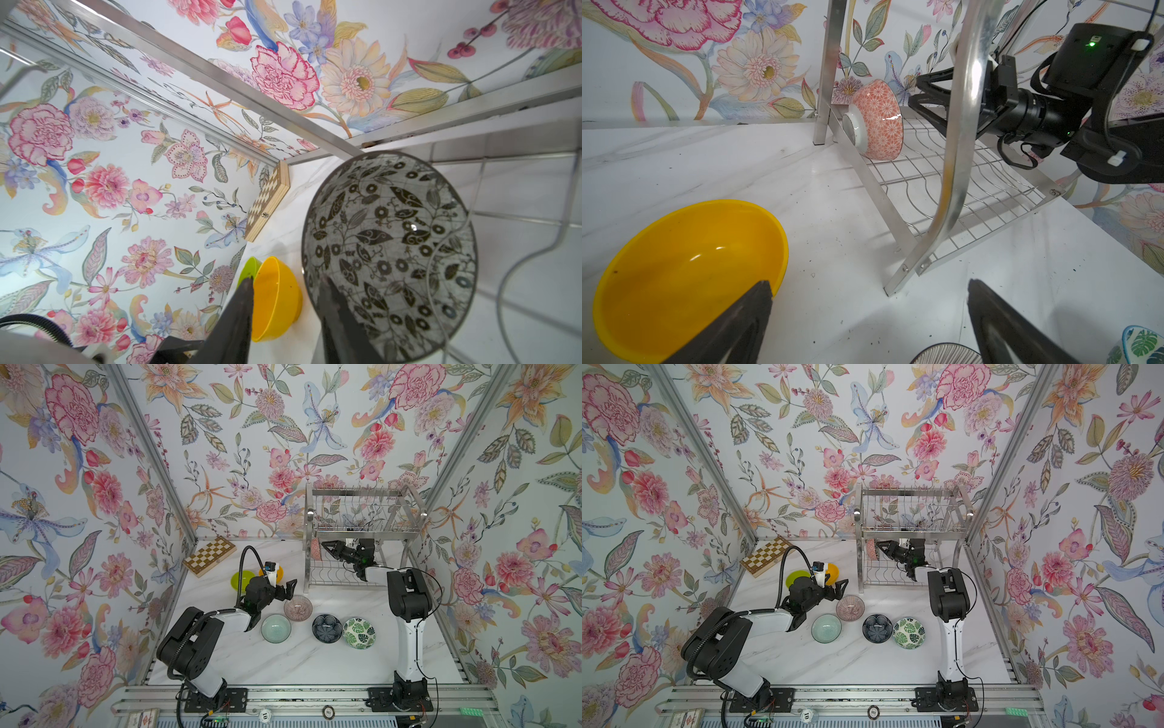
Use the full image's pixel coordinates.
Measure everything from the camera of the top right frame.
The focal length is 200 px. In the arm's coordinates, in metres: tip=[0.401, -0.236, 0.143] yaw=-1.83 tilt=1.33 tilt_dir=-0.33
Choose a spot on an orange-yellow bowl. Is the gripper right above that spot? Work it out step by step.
Orange-yellow bowl: at (686, 276)
Where the gripper would land: (827, 360)
Offset right in the image ≈ -0.131 m
Offset up in the image ≈ 0.045 m
Image right, in the arm's axes = (cos(yaw), sin(yaw)) = (cos(-1.83), sin(-1.83)) = (-0.256, -0.967)
Image up, in the arm's axes = (-sin(yaw), cos(yaw)) = (0.967, -0.256)
Move = offset right × image right + offset up × image up = -0.131 × (-0.256, -0.967) + 0.045 × (0.967, -0.256) = (0.077, 0.115) m
Target = tip + move = (0.401, -0.236) + (0.077, 0.115) = (0.478, -0.121) m
Distance to move = √(0.077² + 0.115²) = 0.138 m
Lined up (within 0.02 m)? 0.138 ≥ 0.02, so no
